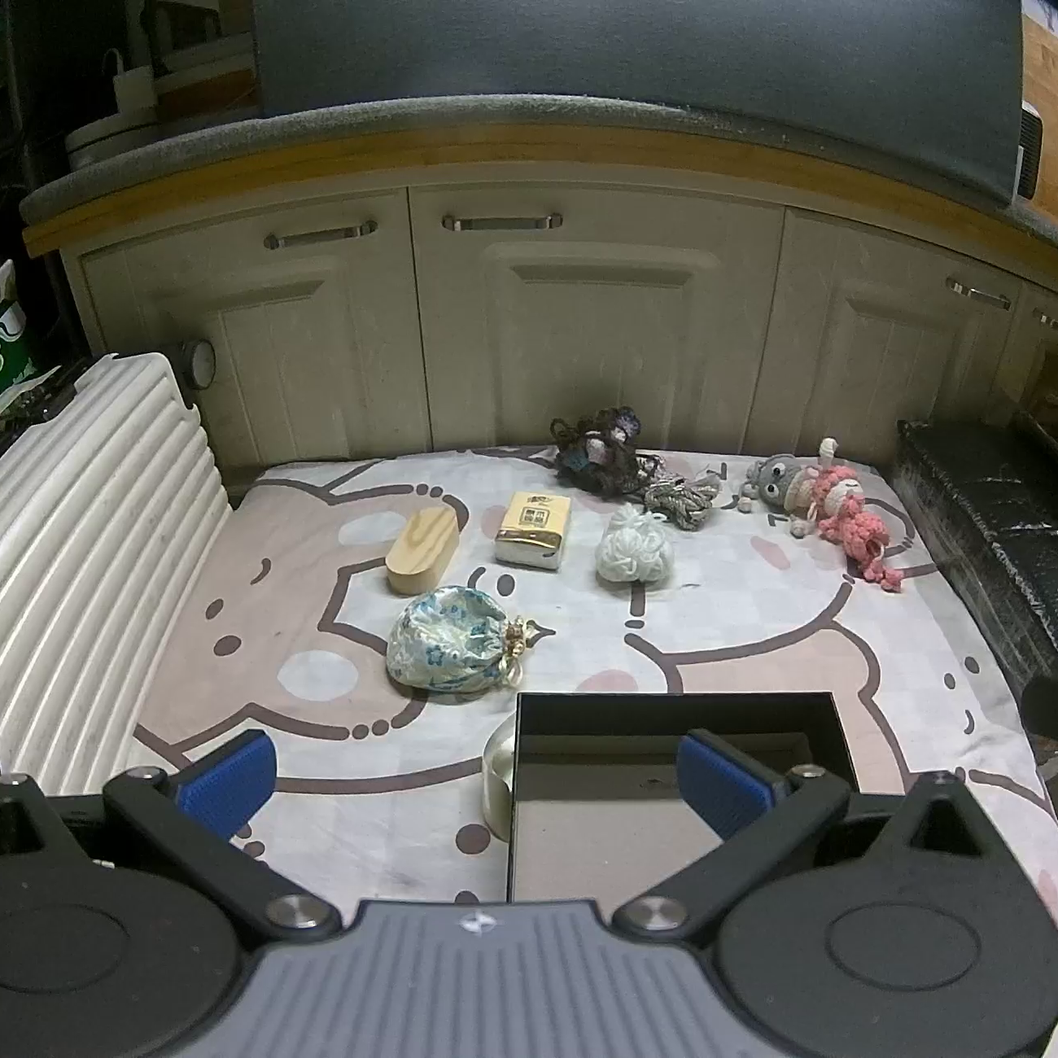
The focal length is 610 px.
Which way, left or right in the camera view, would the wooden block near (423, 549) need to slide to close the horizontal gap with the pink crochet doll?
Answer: right
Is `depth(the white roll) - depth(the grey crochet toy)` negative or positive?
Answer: negative
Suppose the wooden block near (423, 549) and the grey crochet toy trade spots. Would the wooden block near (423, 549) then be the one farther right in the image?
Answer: yes
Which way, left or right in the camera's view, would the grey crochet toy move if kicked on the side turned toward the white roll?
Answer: right
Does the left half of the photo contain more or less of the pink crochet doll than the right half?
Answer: less
